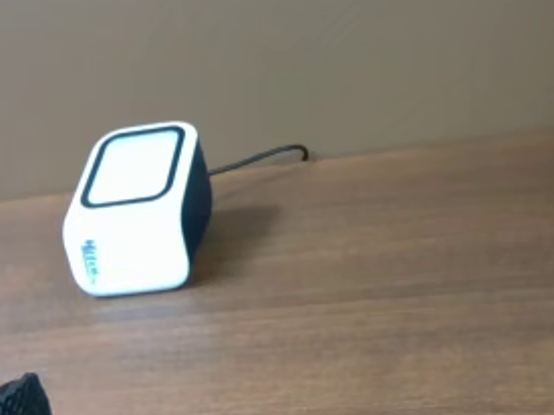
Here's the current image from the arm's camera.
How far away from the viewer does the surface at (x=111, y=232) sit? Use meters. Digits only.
0.479

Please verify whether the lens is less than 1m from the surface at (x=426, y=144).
yes

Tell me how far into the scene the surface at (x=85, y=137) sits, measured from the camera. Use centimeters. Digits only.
68.0

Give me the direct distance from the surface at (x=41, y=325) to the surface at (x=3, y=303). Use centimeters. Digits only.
6.1

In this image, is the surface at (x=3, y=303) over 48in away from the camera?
no

